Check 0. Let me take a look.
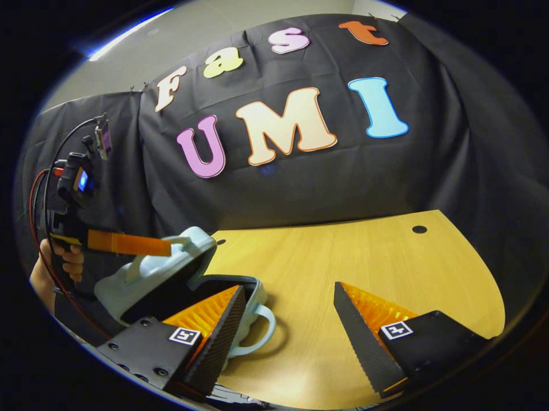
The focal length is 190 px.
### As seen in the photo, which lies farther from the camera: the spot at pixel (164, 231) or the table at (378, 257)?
spot at pixel (164, 231)

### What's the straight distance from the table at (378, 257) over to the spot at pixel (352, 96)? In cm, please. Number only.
67.7

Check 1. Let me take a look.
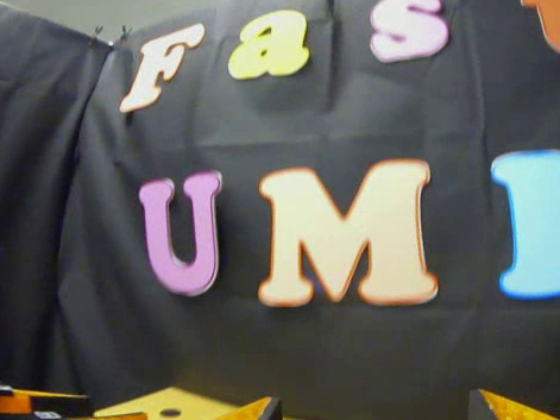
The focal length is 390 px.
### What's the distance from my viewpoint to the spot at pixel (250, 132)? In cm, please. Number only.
89.6

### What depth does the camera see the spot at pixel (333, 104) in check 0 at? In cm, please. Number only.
59.4

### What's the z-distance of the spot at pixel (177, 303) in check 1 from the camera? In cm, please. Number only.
90.6

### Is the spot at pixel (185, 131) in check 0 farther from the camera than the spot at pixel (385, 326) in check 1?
Yes

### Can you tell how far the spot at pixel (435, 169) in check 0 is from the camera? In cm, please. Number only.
52.7

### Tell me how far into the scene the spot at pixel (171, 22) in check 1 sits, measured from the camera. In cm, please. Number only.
119.9

